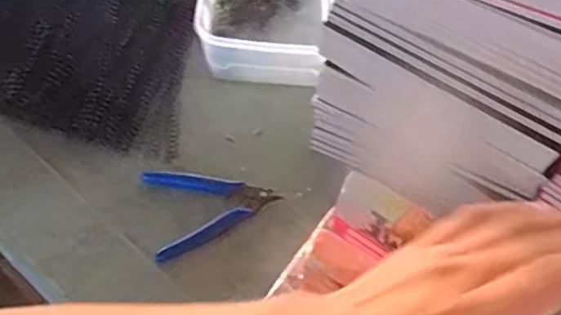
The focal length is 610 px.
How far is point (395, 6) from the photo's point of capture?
44.0 centimetres

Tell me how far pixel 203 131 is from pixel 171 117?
3.5cm

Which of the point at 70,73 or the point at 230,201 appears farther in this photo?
the point at 70,73

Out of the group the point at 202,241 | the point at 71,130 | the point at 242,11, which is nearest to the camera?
the point at 202,241

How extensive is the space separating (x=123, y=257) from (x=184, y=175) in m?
0.094

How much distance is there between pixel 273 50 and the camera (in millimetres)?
583

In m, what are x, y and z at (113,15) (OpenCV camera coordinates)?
(-0.175, -0.150, 0.634)

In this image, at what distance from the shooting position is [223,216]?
0.531 meters

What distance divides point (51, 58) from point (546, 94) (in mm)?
451

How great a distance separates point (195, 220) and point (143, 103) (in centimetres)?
14.8

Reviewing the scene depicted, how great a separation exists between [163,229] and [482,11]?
1.018 feet

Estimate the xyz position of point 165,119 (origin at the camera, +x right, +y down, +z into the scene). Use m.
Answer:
(-0.114, -0.037, 0.596)

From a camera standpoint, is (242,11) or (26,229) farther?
(242,11)

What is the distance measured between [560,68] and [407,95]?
6.64 inches

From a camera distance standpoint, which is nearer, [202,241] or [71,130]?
[202,241]

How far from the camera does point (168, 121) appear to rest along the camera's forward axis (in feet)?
1.952

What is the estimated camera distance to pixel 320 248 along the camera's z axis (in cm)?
40.3

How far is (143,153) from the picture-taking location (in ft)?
1.874

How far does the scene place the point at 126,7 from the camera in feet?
2.111

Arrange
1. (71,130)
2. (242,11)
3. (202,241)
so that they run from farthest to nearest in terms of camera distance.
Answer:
(242,11), (71,130), (202,241)

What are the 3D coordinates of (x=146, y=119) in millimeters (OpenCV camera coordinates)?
(-132, -37, 593)

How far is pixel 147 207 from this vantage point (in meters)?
0.540

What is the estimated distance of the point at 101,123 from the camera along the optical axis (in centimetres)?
58.6
